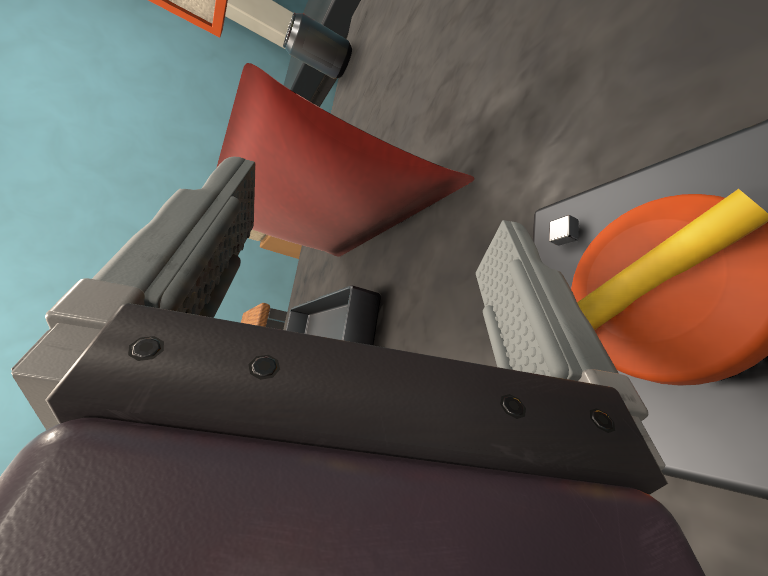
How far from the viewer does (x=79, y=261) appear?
3298 millimetres

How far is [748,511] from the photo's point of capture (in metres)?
0.124

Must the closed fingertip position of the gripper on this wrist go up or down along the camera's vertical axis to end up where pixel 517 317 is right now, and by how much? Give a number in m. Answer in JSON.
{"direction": "down", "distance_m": 0.036}

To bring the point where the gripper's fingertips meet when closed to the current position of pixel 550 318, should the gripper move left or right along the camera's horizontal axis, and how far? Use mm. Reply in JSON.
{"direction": "right", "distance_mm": 50}

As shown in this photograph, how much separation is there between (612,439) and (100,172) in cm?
444.6

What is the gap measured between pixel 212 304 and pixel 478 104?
0.300 metres

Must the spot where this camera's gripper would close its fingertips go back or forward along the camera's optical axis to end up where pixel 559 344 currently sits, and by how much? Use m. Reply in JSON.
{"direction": "back", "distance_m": 0.052}

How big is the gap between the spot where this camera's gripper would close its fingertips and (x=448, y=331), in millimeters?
152

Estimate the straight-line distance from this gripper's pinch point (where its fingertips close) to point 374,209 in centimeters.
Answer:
20.2

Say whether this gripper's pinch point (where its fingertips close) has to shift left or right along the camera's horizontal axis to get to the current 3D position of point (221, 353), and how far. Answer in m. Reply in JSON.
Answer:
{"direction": "left", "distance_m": 0.023}

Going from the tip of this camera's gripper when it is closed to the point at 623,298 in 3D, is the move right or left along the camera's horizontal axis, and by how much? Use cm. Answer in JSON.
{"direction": "right", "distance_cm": 8.6}

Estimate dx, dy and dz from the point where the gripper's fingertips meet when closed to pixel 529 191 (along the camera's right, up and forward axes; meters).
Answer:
(0.098, 0.037, 0.096)

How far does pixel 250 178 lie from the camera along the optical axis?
0.436 feet

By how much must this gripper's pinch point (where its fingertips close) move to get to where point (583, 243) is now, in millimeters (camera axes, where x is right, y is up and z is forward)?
(102, -4, 37)

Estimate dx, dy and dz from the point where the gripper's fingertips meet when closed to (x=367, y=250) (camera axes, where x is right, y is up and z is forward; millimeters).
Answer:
(-17, 19, 305)

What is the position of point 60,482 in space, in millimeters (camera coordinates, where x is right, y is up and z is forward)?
(-36, -22, 42)

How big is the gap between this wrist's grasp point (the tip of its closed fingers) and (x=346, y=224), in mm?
242

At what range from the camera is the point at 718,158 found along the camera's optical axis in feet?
0.481

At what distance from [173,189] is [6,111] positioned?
1.342 meters

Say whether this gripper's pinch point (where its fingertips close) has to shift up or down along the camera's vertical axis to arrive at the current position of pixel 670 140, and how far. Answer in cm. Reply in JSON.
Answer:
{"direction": "up", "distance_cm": 4.3}
